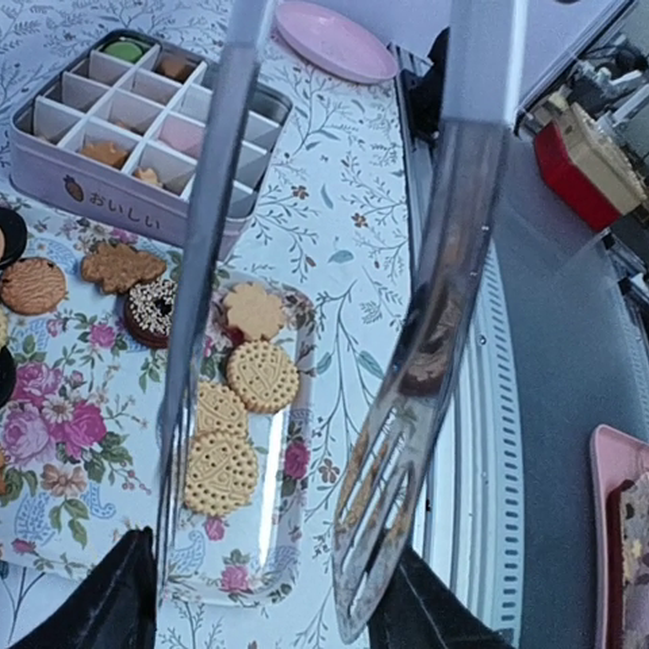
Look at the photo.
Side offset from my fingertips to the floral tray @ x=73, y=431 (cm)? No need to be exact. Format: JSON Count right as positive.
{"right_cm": -10}
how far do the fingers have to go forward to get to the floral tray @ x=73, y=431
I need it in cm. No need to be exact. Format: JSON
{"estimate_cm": 12}
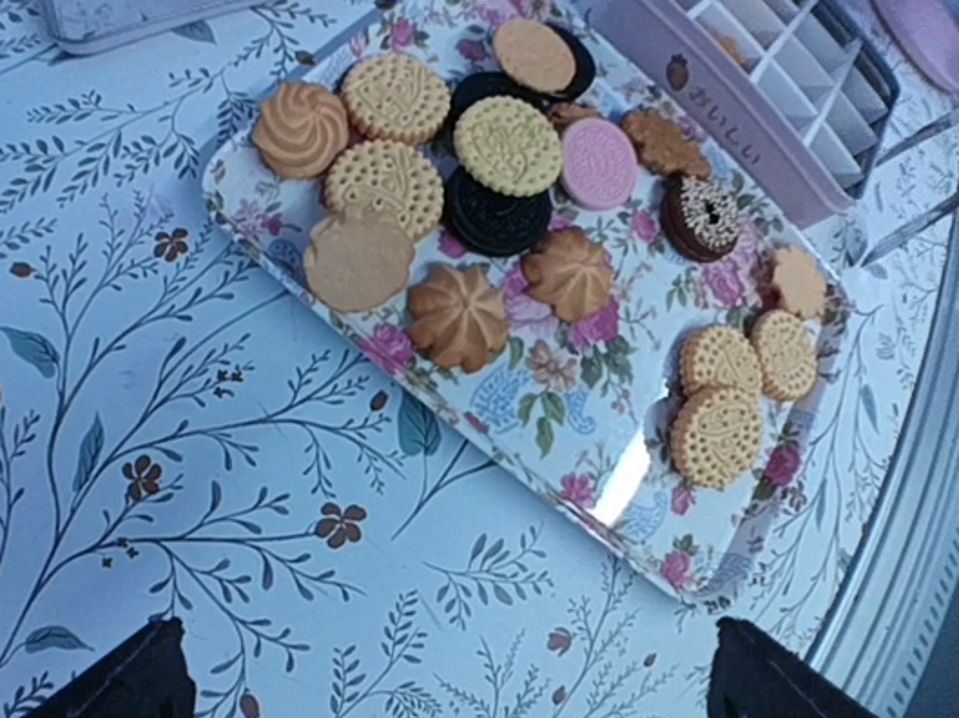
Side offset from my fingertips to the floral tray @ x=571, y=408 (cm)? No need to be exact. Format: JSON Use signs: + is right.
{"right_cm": 5}
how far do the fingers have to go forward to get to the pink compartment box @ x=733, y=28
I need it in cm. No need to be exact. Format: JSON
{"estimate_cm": 27}
